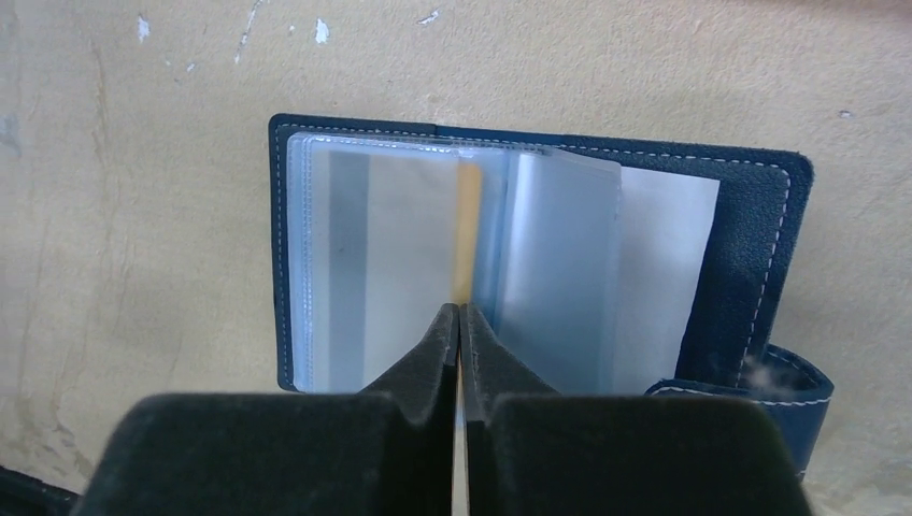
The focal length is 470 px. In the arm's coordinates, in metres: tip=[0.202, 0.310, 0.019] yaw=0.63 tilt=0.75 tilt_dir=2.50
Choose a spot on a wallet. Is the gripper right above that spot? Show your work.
Wallet: at (729, 364)
Where the gripper would land: (468, 304)
Offset right in the picture ≈ 0.080 m
Offset up in the picture ≈ -0.010 m
Picture right, in the arm's axes = (cos(yaw), sin(yaw)) = (cos(0.63), sin(0.63)) = (0.808, 0.589)
Picture up, in the arm's axes = (-sin(yaw), cos(yaw)) = (-0.589, 0.808)
Move = offset right · picture right + offset up · picture up = 0.080 · (0.808, 0.589) + (-0.010) · (-0.589, 0.808) = (0.071, 0.039) m
New position = tip + move = (0.202, 0.310) + (0.071, 0.039) = (0.273, 0.349) m
Length of the move = √(0.071² + 0.039²) = 0.081 m
Lined up (within 0.02 m)? 0.081 ≥ 0.02, so no
